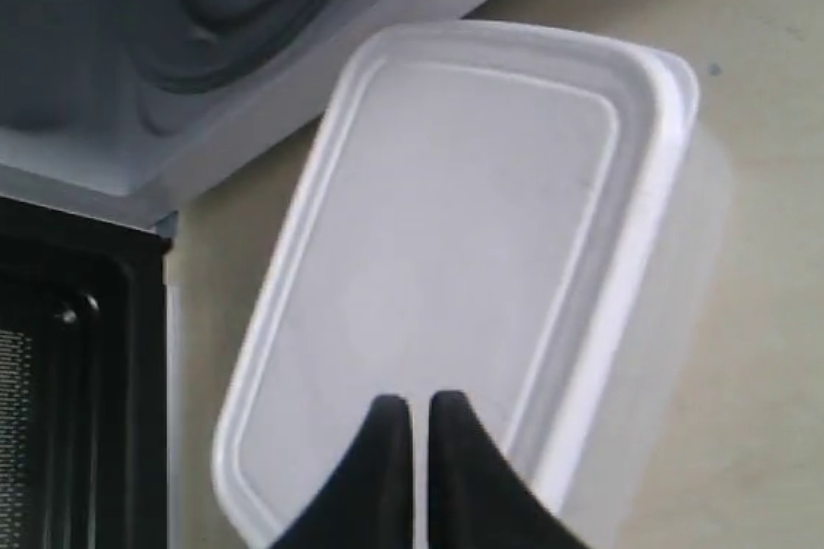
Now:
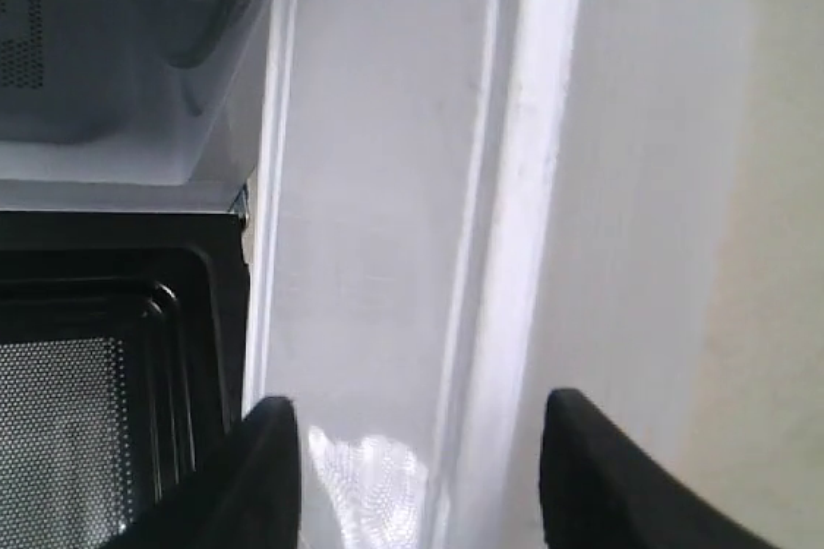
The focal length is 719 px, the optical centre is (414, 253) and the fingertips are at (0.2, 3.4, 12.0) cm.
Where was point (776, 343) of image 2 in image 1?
[722, 403]
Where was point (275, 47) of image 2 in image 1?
[336, 109]
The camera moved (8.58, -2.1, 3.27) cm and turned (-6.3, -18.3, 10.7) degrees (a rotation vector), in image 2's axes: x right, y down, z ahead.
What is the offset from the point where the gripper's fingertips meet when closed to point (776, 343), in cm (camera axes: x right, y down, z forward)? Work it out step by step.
In image 1: (722, 403)
Lens distortion: small
With the camera's turn undone = (722, 403) rotated by (6.3, 18.3, -10.7) degrees = (1063, 250)
Parallax in x = 1063 - 776 = 287 px
Pixels from centre = 1063 - 414 = 649 px
Depth = (focal length * move right - pixels from centre * move ahead) / parallax = (719 * 8.58 - 649 * 3.27) / 287 = (6169.02 - 2122.23) / 287 = 4046.79 / 287 = 14.1 cm
Right of the camera = (x - centre x) * depth / focal length = (776 - 414) * 14.1 / 719 = 7.1 cm
Down from the camera = (y - centre y) * depth / focal length = (343 - 253) * 14.1 / 719 = 1.8 cm
Offset = (right, down, depth) - fingertips = (7.1, 1.8, 14.1) - (0.2, 3.4, 12.0) = (6.9, -1.6, 2.1) cm
Between the fingers? no
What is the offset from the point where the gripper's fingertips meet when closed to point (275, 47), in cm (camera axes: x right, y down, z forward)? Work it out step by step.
In image 1: (336, 109)
Lens distortion: small
With the camera's turn undone = (336, 109) rotated by (6.3, 18.3, -10.7) degrees = (534, 18)
Parallax in x = 534 - 275 = 259 px
Pixels from centre = 534 - 414 = 120 px
Depth = (focal length * move right - pixels from centre * move ahead) / parallax = (719 * 8.58 - 120 * 3.27) / 259 = (6169.02 - 392.4) / 259 = 5776.62 / 259 = 22.3 cm
Right of the camera = (x - centre x) * depth / focal length = (275 - 414) * 22.3 / 719 = -4.3 cm
Down from the camera = (y - centre y) * depth / focal length = (47 - 253) * 22.3 / 719 = -6.4 cm
Offset = (right, down, depth) - fingertips = (-4.3, -6.4, 22.3) - (0.2, 3.4, 12.0) = (-4.5, -9.8, 10.3) cm
Between the fingers? no
